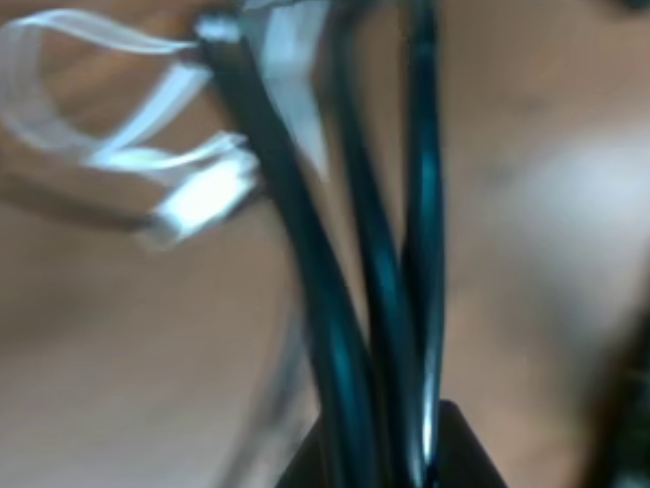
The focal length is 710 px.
The depth at the point at 642,274 is 56.5 centimeters.
Measured from the camera, the point at 33,211 is 32.3 centimeters away.
The z-distance from the camera to the point at 313,480 is 7.3 centimeters.
From the camera's viewpoint, the closer of the point at 553,96 and the point at 423,471 is the point at 423,471.
Relative to the camera, the point at 566,482 sits at a depth of 46.7 centimeters.
In this image, the depth of the point at 113,345 is roughly 32.9 centimeters.
